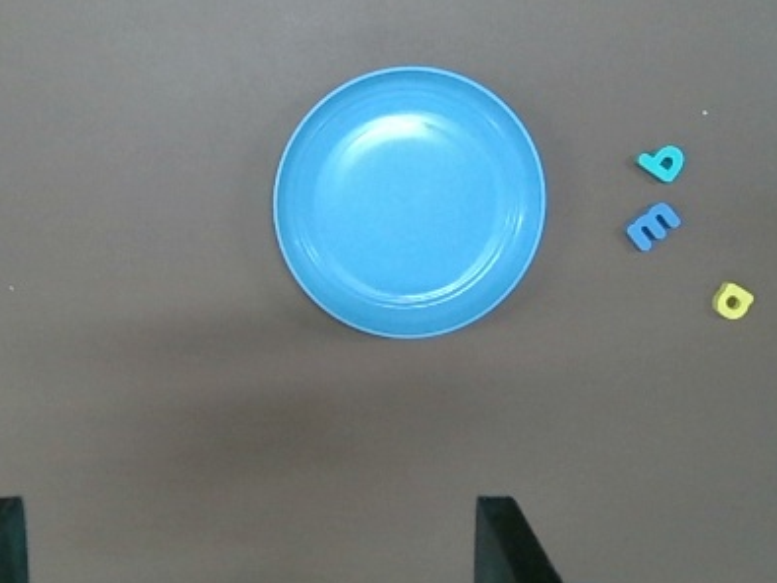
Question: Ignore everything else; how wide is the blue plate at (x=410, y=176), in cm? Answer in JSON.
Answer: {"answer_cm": 19.5}

